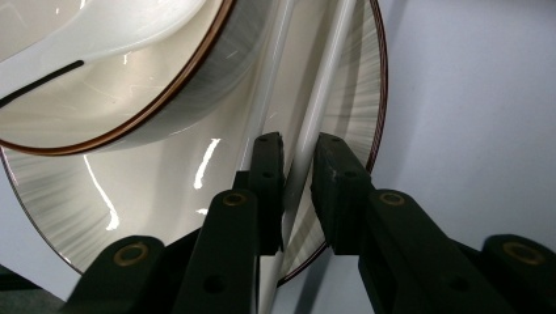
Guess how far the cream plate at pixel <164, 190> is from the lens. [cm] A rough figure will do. I'd estimate 14 centimeters.
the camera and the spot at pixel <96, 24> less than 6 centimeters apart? no
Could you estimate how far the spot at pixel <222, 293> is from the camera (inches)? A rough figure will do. I'd say 2 inches.
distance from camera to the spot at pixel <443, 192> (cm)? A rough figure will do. I'd say 12 centimeters.
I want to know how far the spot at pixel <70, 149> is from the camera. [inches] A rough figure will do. It's roughly 3 inches from the lens.
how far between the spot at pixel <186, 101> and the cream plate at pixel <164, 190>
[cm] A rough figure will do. Around 9 centimeters.
